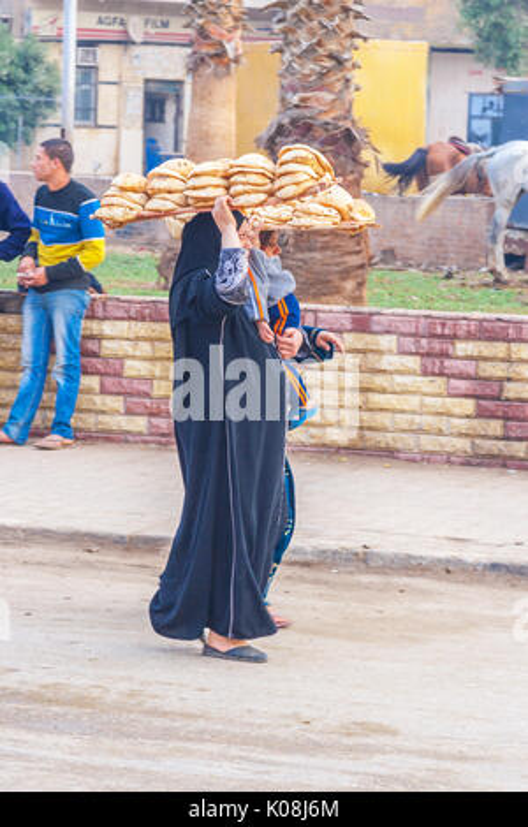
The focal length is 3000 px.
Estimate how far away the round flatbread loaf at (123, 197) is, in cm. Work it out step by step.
Opposite edges: (102, 196), (146, 200)
Physical size ≈ 17.8 cm
Apparent size = √((146 - 102)² + (200 - 196)²) = 44 px
Depth = focal length × physical size / apparent size = 3000 × 17.8 / 44 = 1213.6 cm
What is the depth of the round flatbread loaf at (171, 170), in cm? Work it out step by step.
Opposite edges: (147, 176), (194, 165)
Physical size ≈ 19.4 cm
Apparent size = √((194 - 147)² + (176 - 165)²) = 48 px
Depth = focal length × physical size / apparent size = 3000 × 19.4 / 48 = 1212.5 cm
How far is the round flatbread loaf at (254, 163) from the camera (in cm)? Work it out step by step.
Opposite edges: (232, 163), (274, 168)
Physical size ≈ 16.8 cm
Apparent size = √((274 - 232)² + (168 - 163)²) = 42 px
Depth = focal length × physical size / apparent size = 3000 × 16.8 / 42 = 1200.0 cm
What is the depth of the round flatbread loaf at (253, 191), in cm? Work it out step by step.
Opposite edges: (229, 192), (270, 190)
Physical size ≈ 15.9 cm
Apparent size = √((270 - 229)² + (192 - 190)²) = 41 px
Depth = focal length × physical size / apparent size = 3000 × 15.9 / 41 = 1163.4 cm
